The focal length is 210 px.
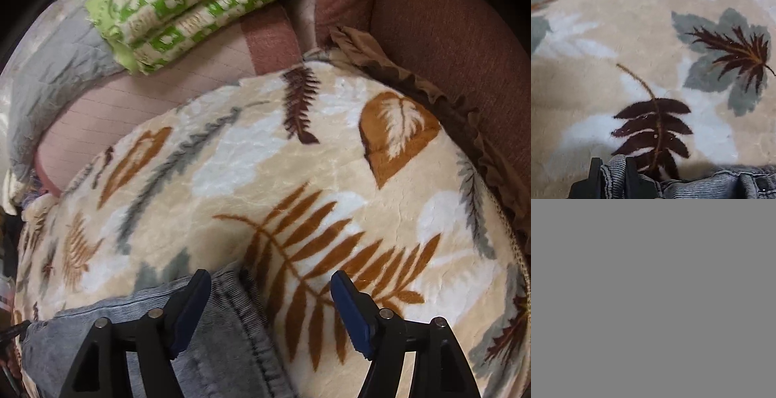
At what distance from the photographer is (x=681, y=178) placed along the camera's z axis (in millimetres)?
150

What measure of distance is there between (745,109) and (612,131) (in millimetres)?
130

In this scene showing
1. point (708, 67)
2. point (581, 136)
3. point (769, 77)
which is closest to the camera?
point (581, 136)

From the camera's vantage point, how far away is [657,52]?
18.3 centimetres

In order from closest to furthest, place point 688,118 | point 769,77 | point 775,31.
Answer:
point 688,118, point 769,77, point 775,31

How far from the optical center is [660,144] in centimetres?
15.3

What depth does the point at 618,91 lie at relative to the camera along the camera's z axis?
157mm

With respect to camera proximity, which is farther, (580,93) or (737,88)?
(737,88)

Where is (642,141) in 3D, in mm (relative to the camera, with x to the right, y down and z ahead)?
(-8, 30, 150)

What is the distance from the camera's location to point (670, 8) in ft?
0.700

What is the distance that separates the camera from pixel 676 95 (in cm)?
17.2

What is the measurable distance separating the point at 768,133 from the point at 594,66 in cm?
18.1

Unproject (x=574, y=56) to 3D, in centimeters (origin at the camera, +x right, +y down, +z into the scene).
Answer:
(-6.1, -3.4, 15.3)

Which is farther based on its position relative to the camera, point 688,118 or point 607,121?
point 688,118

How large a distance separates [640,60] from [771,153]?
16.1 centimetres

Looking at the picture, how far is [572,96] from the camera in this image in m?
0.142

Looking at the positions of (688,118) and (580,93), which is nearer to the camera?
(580,93)

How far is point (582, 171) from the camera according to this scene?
127 mm

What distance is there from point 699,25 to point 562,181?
0.654 feet

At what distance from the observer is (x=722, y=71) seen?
0.200 m

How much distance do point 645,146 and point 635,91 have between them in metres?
0.042

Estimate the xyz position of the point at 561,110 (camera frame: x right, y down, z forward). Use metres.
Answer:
(-0.064, 0.008, 0.136)

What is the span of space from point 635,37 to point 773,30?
0.225 metres
